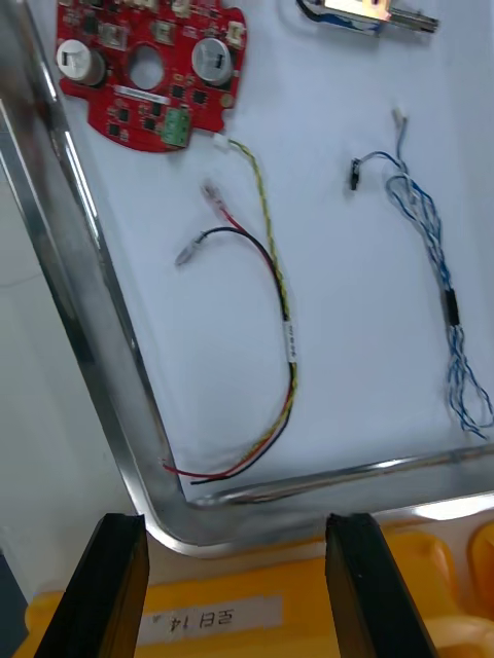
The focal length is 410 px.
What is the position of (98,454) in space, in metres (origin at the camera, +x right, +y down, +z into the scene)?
(-0.089, 0.080, 0.257)

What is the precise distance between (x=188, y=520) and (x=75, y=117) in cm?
23.1

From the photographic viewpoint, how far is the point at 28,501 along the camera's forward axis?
27.1 centimetres

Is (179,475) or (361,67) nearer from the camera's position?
(361,67)

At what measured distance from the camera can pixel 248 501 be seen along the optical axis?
0.802ft

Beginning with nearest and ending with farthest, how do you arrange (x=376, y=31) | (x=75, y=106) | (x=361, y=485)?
(x=376, y=31), (x=75, y=106), (x=361, y=485)

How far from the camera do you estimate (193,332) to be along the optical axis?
9.02 inches

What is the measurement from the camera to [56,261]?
0.198 meters

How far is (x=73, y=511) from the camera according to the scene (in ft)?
0.884

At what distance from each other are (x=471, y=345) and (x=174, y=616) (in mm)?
233

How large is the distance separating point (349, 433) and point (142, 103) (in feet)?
0.683

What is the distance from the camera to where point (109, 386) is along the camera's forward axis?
0.705 ft

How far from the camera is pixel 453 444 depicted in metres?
0.230

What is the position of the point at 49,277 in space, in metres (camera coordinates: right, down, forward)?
(-0.092, -0.025, 0.198)

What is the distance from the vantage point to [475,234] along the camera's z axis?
203 millimetres

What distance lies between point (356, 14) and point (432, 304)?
0.458ft

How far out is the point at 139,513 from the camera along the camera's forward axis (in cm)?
22.8

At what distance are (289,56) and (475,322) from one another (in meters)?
0.164

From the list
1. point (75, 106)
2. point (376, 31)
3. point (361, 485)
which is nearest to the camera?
point (376, 31)

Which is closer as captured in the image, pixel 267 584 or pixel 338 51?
pixel 338 51

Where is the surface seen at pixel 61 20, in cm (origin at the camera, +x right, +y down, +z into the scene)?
(-8.3, -14.5, 18.8)

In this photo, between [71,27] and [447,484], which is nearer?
[71,27]

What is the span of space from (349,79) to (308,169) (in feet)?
0.145
